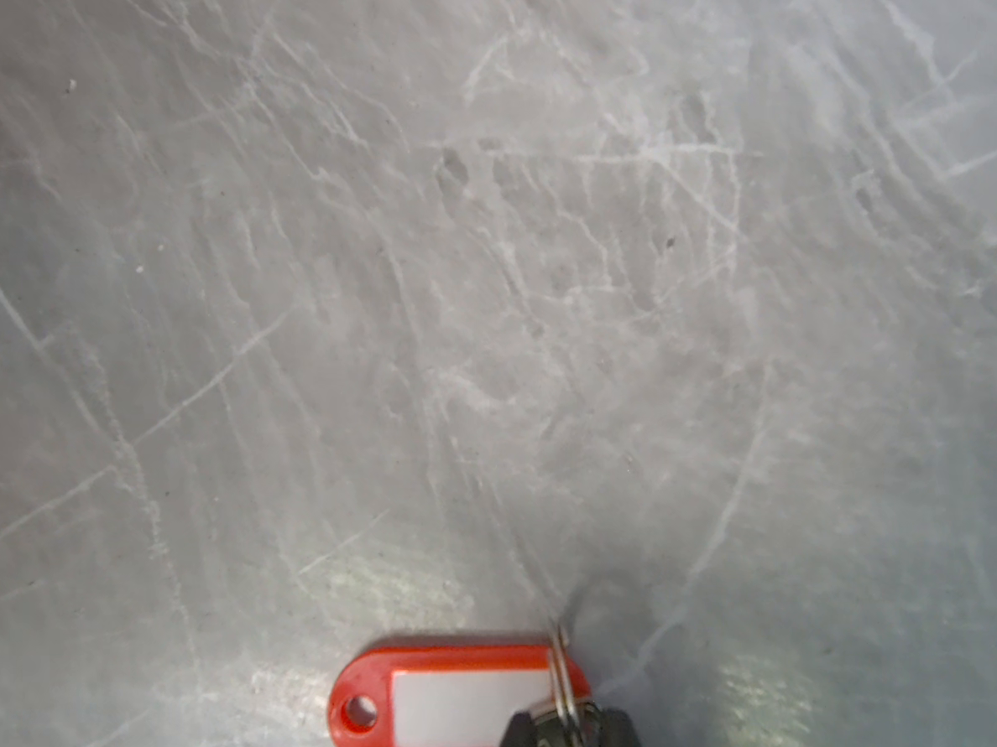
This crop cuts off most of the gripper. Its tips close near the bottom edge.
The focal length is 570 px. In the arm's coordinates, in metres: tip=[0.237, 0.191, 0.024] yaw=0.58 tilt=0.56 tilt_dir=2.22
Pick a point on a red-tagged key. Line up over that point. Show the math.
Red-tagged key: pixel (421, 704)
Spot straight below the gripper: (563, 712)
Gap right in the image ~ -0.026 m
Gap up in the image ~ 0.000 m
Image right, in the arm's axes = (cos(yaw), sin(yaw)) = (cos(0.58), sin(0.58)) = (0.836, 0.548)
Image up, in the arm's axes = (-sin(yaw), cos(yaw)) = (-0.548, 0.836)
Move = gap right * image right + gap up * image up = -0.026 * (0.836, 0.548) + 0.000 * (-0.548, 0.836) = (-0.022, -0.014) m
Goal = tip + move = (0.237, 0.191) + (-0.022, -0.014) = (0.215, 0.177) m
Length of the move = sqrt((-0.022)**2 + (-0.014)**2) = 0.026 m
Already lined up (within 0.02 m)? 0.026 >= 0.02, so no
